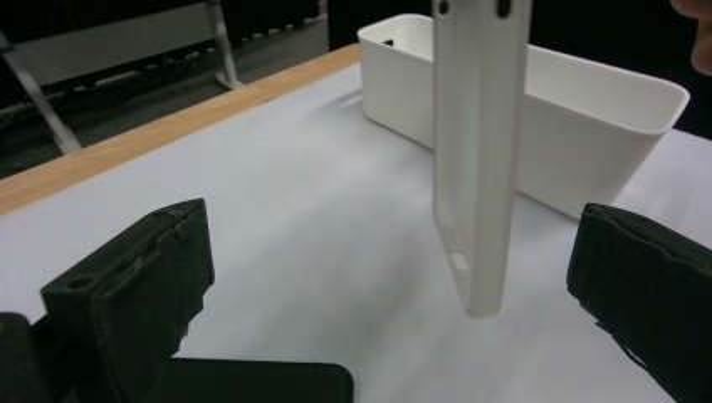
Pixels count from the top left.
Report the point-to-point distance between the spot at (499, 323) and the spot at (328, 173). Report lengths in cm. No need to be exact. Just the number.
20
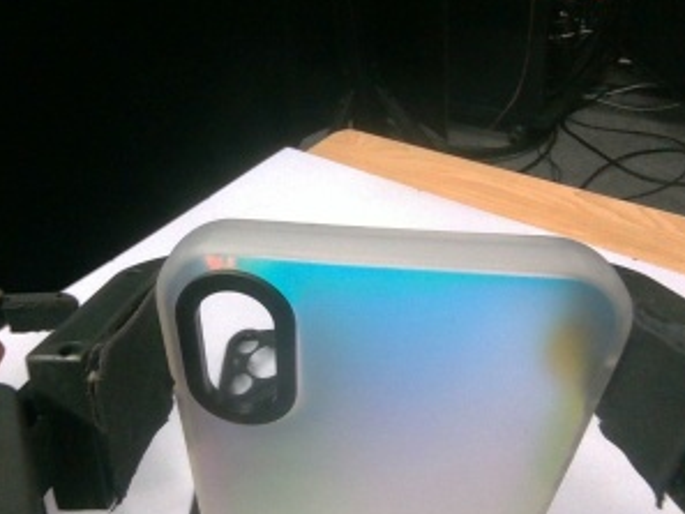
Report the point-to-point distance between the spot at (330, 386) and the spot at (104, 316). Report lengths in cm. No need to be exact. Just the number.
4
